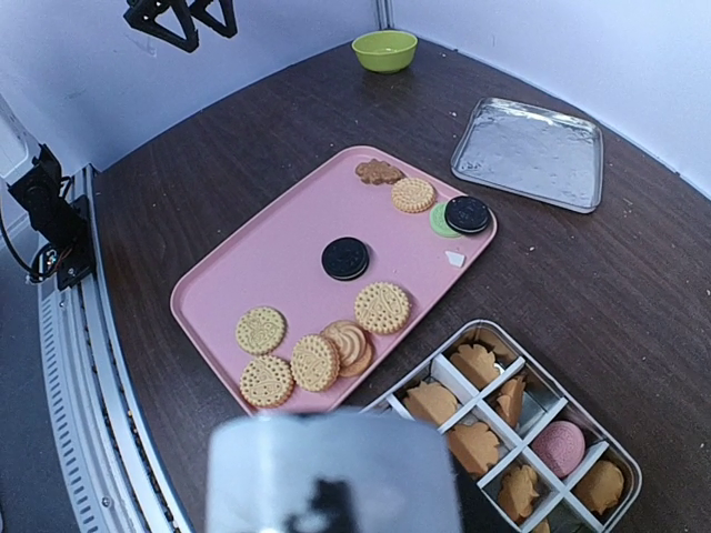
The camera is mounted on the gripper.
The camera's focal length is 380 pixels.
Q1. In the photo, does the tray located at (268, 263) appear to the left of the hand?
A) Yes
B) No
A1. A

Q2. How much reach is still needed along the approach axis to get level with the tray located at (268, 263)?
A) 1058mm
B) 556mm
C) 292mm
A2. C

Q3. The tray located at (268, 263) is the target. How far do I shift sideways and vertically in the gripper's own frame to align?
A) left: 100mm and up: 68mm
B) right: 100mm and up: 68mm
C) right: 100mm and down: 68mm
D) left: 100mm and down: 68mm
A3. D

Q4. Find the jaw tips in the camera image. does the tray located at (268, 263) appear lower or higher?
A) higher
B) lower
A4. A

